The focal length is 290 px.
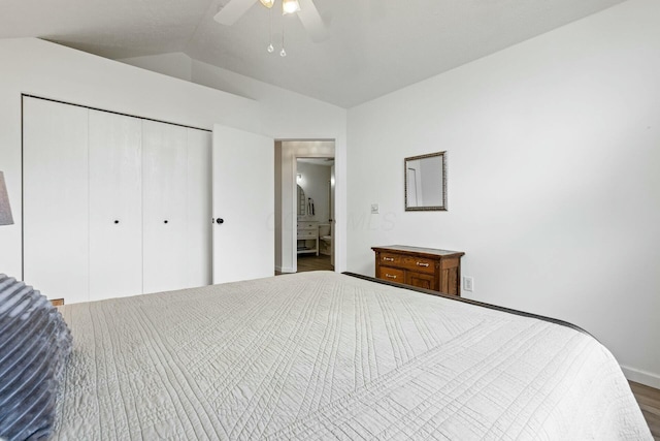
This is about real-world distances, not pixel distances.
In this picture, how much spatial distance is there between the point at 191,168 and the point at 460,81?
2805mm

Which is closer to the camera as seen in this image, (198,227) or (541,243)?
(541,243)

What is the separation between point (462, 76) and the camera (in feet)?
8.84

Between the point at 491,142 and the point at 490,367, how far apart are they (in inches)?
90.0

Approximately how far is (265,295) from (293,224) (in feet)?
13.2

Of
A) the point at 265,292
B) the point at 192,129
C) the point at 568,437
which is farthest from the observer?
the point at 192,129

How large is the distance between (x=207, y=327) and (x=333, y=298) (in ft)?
1.74

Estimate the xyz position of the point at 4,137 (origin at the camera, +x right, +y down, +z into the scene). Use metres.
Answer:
(-2.36, -0.60, 2.13)

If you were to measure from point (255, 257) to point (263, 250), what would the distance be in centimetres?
14

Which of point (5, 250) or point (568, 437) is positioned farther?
point (5, 250)

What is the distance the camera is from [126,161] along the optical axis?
2713 mm

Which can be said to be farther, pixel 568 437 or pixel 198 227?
pixel 198 227

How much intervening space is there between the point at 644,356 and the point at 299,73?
366cm

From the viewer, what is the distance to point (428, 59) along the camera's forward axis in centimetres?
266

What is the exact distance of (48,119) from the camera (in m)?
2.33

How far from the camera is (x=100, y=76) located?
255cm

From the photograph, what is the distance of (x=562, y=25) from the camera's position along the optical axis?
2092 mm

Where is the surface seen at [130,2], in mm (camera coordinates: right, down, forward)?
(-1524, -1662, 2248)

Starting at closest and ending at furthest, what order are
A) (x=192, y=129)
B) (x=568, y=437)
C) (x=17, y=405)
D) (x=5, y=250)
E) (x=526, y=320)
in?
(x=17, y=405) → (x=568, y=437) → (x=526, y=320) → (x=5, y=250) → (x=192, y=129)

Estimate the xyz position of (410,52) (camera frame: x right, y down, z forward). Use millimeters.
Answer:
(715, -1485, 2600)

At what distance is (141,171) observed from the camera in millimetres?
2799

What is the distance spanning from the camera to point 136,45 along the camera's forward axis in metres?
2.96

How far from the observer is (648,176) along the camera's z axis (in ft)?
5.82
